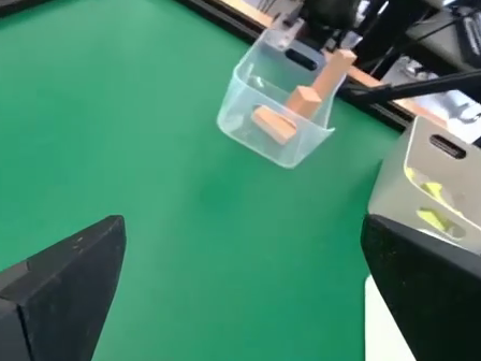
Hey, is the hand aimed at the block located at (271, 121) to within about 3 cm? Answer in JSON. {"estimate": false}
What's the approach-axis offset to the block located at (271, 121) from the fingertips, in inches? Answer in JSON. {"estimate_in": 12.3}
